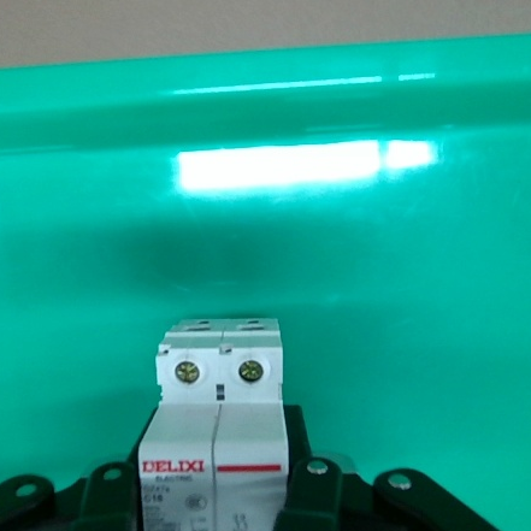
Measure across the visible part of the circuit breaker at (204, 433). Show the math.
Physical span ≈ 3.5 cm
Edge pixels: (145, 433), (285, 433)
Span in the image = 285 - 145 = 140 px
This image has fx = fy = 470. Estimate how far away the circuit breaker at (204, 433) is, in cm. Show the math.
Depth = focal length * physical span / span in the image = 470 * 3.5 / 140 = 11.8 cm
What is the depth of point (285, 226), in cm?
18.2
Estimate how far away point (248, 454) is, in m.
0.11
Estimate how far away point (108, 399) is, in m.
0.19
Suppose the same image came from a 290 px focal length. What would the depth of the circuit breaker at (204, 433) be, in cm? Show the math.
Depth = focal length * physical span / span in the image = 290 * 3.5 / 140 = 7.2 cm
